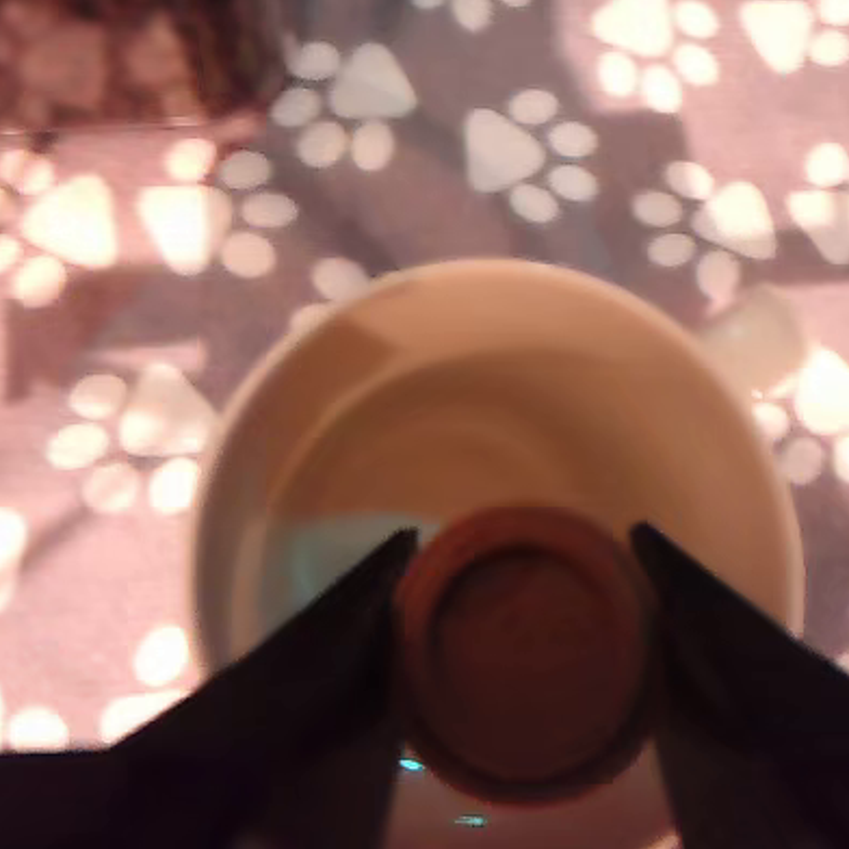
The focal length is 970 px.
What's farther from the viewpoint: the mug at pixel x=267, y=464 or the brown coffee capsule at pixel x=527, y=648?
the mug
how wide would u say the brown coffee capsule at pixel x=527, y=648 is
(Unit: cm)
2.6 cm
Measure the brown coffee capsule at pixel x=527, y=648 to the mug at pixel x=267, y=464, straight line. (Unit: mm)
68 mm
